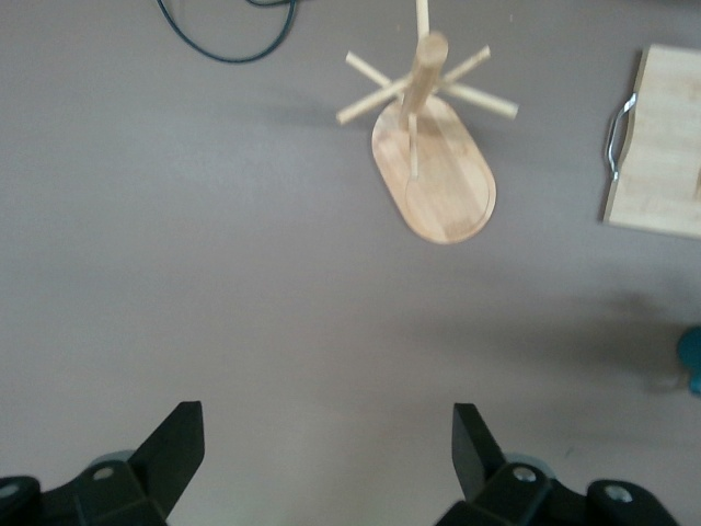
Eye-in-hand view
[request] Estimate how far from the lens the surface at [35, 145] is.
[reply] It's about 63.2 cm away.
[request] Estimate how far from the lens the surface at [280, 492] is.
[reply] It's about 69.4 cm away.
[request] Estimate how far from the lens the surface at [260, 240] is.
[reply] It's about 63.8 cm away.
[request] Estimate how far from the lens the surface at [403, 486] is.
[reply] It's about 68.3 cm away.
[request] Estimate how far from the lens the surface at [156, 261] is.
[reply] It's about 64.9 cm away.
[request] Estimate how far from the lens the surface at [168, 462] is.
[reply] It's about 12.4 cm away.
[request] From the camera, how far is the surface at [489, 250]?
[reply] 62.5 cm, roughly.
[request] How far apart are the surface at [156, 261] and the surface at [35, 145] in real space, point to point?
[reply] The distance is about 24.7 cm.
